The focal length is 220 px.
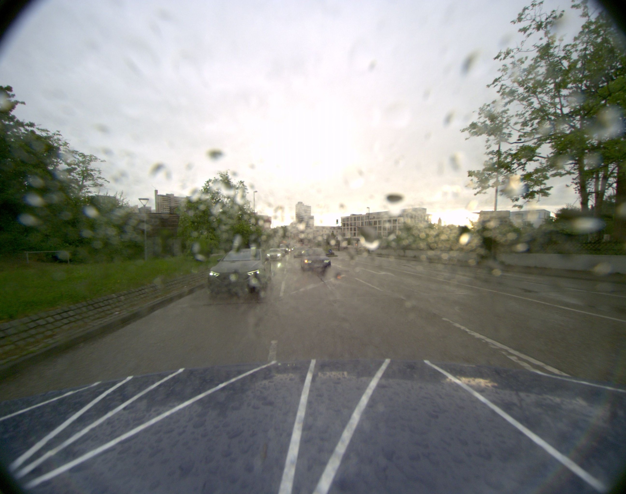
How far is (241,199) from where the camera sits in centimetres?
4077

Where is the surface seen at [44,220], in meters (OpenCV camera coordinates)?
(-17.93, -1.90, 14.60)

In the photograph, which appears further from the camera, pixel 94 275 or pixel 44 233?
pixel 44 233

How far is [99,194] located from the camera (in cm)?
2398

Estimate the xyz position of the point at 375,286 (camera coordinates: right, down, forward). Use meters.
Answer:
(2.43, 1.45, 8.67)

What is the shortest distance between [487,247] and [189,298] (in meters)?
20.5

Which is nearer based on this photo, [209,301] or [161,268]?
[209,301]

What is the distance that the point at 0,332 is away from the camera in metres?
3.32

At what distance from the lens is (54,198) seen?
13622mm

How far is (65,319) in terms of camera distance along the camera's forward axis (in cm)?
412

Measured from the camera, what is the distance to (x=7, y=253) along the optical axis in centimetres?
1309

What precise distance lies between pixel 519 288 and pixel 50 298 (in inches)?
537

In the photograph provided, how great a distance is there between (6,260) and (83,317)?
1490 cm

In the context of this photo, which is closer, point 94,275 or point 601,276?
point 94,275

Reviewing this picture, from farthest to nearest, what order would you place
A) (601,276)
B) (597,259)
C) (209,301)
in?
1. (597,259)
2. (601,276)
3. (209,301)

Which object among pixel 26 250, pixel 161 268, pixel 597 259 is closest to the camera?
pixel 161 268

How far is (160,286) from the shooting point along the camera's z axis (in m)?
7.29

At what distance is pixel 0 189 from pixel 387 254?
130ft

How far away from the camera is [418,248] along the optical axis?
27.9 meters

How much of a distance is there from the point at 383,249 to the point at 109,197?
3886 cm

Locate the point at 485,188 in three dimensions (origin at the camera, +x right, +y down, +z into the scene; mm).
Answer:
(10667, -3791, 13673)

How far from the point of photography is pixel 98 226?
56.5 feet

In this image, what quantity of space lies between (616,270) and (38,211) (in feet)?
104
